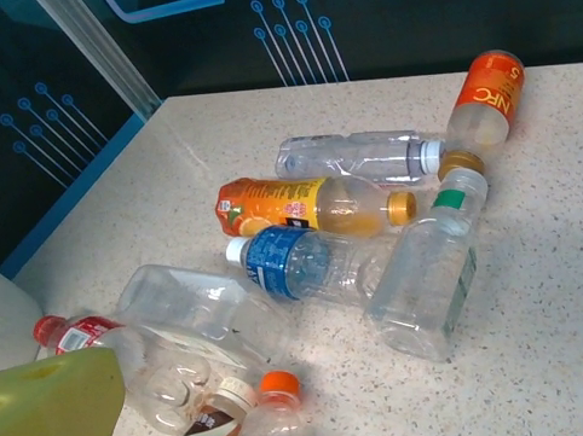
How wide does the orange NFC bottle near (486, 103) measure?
Somewhere near 0.056 meters.
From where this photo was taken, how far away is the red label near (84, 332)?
It's roughly 0.426 meters from the lens.
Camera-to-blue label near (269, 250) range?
Depth: 0.408 meters.
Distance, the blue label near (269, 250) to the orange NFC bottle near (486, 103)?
My estimate is 0.243 meters.
